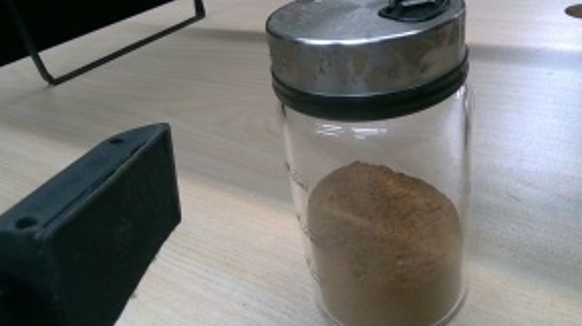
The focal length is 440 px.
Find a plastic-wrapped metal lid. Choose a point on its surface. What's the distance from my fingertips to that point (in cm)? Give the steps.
Where the fingertips would meet: pixel (376, 134), depth ≈ 11.2 cm
Plastic-wrapped metal lid: pixel (367, 45), depth ≈ 10.0 cm
Ahead = object depth − fingertip depth = 10.0 − 11.2 = -1.2 cm
Right of the fingertips ≈ -0.3 cm
Down from the fingertips ≈ -2.1 cm
Total distance = √(ahead² + right² + down²) = √((-1.2)² + (-0.3)² + (-2.1)²) = 2.4 cm
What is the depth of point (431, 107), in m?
0.111
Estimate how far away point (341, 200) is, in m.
0.122
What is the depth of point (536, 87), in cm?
28.9
